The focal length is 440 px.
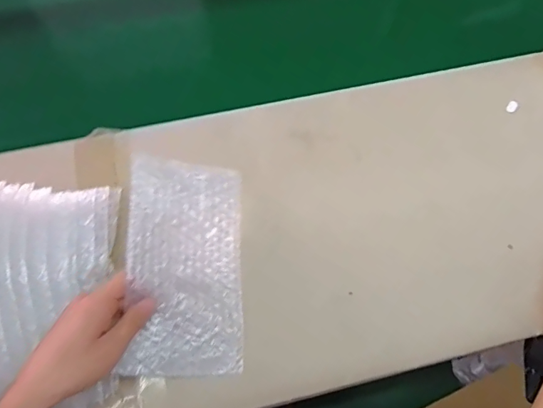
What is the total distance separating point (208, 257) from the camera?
1.530 ft

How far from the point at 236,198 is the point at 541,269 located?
345mm

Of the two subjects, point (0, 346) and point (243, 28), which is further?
point (243, 28)

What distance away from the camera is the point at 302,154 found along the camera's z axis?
20.83 inches

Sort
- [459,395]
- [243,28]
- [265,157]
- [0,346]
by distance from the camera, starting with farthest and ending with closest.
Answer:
[459,395]
[243,28]
[265,157]
[0,346]

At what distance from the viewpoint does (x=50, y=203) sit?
44.6cm

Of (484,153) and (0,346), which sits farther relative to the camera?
(484,153)

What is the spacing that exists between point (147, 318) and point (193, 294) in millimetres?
49

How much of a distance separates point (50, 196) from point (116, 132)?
0.410 feet

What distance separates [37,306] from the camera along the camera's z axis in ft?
1.356

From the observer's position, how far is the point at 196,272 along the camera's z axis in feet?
1.490

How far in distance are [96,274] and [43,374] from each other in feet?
0.381

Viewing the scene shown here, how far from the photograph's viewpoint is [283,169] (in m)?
0.526

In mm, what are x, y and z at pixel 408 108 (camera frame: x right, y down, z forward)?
(175, -122, 558)

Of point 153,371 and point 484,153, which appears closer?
point 153,371

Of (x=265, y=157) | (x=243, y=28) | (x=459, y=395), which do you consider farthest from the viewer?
(x=459, y=395)

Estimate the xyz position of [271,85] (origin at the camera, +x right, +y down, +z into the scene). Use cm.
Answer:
(-0.1, -18.1, 66.8)

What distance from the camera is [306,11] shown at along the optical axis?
627mm

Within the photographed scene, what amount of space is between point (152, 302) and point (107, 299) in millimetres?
45

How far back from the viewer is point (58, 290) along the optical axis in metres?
0.426

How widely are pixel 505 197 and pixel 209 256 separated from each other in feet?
1.161

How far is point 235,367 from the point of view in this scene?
0.438m

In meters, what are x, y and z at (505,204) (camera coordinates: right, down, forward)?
(0.276, 0.000, 0.516)
